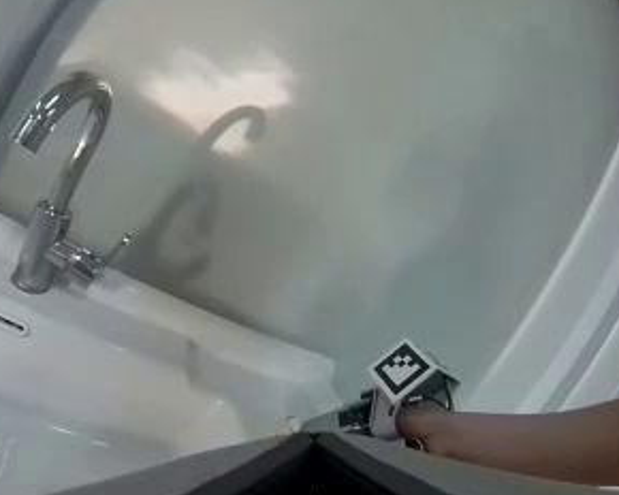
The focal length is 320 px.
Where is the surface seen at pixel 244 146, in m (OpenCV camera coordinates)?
(-0.116, -0.183, 0.564)

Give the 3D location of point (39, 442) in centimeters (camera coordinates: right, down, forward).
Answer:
(-32.1, 22.4, 27.2)

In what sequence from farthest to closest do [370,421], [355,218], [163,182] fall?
[355,218] → [163,182] → [370,421]

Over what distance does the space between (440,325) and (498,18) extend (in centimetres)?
85.2

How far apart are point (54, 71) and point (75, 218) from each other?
0.25 meters

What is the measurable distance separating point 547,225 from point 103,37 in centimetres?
127.3

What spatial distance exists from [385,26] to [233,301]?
644 mm

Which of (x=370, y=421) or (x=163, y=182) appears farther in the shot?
(x=163, y=182)

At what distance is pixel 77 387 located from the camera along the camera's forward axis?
316mm

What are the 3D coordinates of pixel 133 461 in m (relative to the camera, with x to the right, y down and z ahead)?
(-0.225, 0.268, 0.325)

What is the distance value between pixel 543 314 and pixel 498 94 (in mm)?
803

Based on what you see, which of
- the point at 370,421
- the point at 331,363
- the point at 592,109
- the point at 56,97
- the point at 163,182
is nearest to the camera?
the point at 56,97

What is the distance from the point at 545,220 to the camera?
3.058 ft

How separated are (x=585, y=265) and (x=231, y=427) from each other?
129.0 centimetres

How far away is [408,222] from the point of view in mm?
731

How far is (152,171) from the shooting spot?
0.52 meters

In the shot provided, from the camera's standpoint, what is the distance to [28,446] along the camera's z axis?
0.850ft

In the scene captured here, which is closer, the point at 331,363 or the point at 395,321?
the point at 331,363

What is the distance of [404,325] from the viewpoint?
0.82 meters

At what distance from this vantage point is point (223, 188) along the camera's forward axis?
571mm

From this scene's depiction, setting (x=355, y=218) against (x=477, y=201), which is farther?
(x=477, y=201)

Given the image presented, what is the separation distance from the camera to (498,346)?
1.02 meters

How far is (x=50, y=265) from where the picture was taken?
0.33 meters
